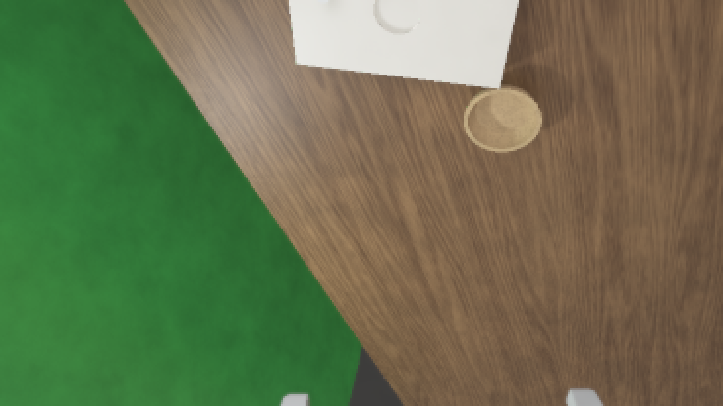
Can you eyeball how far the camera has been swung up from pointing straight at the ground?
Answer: 48 deg
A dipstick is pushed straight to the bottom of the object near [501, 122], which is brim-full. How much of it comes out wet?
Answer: 0.016 meters
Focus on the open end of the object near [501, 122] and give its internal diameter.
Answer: 0.063 meters
